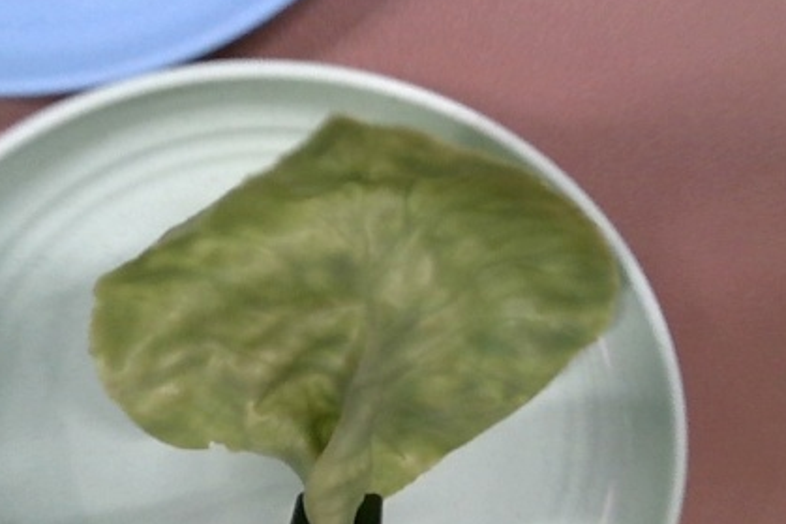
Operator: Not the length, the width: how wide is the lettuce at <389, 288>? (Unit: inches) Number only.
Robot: 4.0
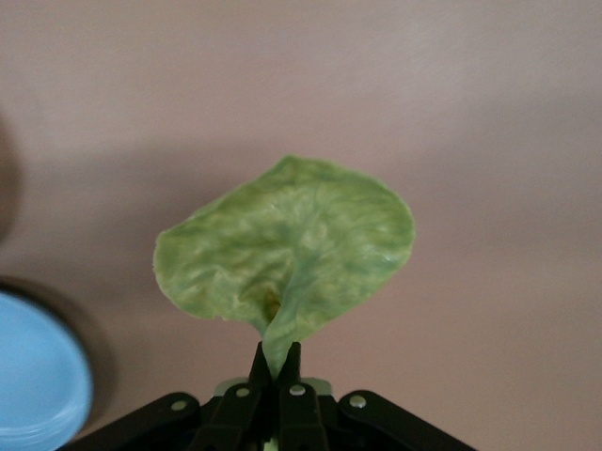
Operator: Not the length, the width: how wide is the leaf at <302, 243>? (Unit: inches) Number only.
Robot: 3.5
